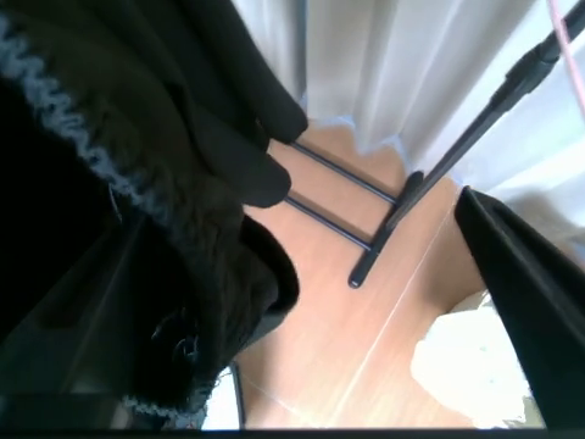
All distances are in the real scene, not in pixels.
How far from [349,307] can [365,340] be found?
102 millimetres

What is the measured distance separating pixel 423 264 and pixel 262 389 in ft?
1.944

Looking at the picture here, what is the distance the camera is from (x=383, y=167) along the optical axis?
1.264 metres

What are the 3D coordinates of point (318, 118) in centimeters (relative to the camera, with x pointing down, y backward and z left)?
(-32.1, -127.4, -8.4)

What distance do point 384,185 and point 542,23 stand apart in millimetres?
689

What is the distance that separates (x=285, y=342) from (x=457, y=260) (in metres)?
0.560

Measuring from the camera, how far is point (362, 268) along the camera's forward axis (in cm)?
116.5

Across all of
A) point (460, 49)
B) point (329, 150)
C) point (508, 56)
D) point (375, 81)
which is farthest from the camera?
point (329, 150)

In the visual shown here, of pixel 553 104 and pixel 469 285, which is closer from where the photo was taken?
pixel 553 104

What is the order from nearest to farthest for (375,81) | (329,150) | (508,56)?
(508,56) → (375,81) → (329,150)

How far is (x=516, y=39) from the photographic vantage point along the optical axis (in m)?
0.631

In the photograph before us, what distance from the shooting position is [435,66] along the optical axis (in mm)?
884

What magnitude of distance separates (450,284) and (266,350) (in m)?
0.570

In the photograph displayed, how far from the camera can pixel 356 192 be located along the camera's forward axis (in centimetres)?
124.8

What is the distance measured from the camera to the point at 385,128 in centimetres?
116.0

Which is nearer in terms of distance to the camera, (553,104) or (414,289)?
(553,104)

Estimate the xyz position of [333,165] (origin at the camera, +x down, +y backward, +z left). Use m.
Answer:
(-0.171, -1.263, -0.130)

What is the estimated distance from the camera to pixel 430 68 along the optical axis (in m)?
0.912

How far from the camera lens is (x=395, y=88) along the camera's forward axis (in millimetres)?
946

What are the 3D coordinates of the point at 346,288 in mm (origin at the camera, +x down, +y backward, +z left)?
(204, -1183, -161)

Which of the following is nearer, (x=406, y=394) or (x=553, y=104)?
(x=553, y=104)

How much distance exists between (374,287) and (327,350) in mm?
230

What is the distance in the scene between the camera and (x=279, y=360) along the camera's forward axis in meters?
1.146
